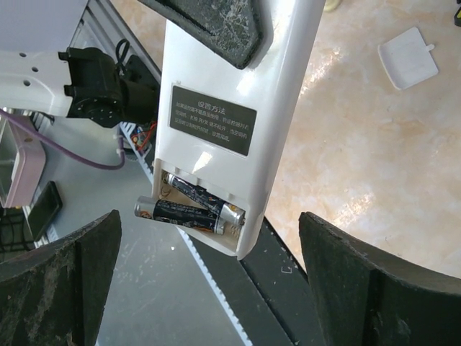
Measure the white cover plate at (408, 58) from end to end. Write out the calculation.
True size ≈ 4.9 cm
Edge pixels: (398, 35), (420, 81)
Size in pixels = sqrt((420 - 398)^2 + (81 - 35)^2) = 51 px
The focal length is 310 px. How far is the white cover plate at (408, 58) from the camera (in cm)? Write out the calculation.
Distance = focal length * true size / size in pixels = 310 * 4.9 / 51 = 29.8 cm
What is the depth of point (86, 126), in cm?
63.3
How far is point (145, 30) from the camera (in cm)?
52.1
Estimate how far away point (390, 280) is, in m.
0.07
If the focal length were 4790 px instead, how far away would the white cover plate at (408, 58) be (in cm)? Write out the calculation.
Distance = focal length * true size / size in pixels = 4790 * 4.9 / 51 = 460.2 cm
